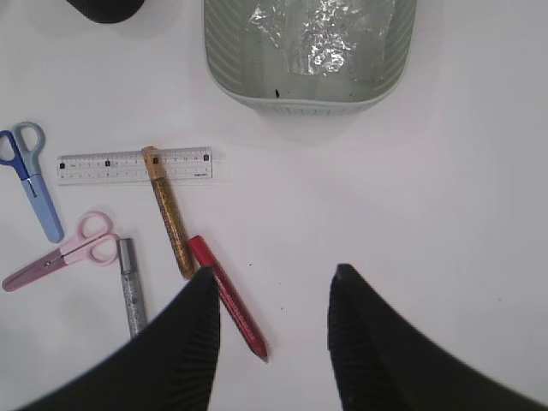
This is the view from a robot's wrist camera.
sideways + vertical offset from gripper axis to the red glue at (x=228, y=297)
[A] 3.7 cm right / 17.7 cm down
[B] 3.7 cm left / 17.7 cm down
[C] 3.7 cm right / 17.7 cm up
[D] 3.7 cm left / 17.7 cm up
B
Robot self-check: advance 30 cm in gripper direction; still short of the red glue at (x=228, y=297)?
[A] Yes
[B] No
B
